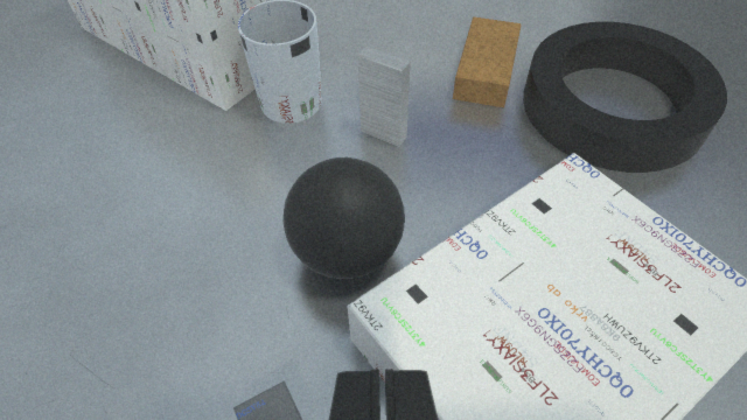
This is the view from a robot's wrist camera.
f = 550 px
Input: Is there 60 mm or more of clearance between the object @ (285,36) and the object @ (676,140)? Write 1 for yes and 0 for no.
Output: 1
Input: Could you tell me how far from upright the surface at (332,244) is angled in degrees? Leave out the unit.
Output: 28
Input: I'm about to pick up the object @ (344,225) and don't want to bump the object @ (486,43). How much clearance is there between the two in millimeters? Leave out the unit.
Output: 103
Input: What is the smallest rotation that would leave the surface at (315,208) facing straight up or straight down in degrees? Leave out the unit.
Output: 35
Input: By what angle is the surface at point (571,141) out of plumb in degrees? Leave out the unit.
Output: 0
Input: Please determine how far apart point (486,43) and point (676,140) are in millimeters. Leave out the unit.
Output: 129
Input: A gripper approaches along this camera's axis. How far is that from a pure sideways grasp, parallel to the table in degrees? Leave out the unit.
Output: 52
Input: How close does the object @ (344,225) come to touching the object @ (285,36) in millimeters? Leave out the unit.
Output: 71
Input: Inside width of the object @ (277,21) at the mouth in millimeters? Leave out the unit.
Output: 41
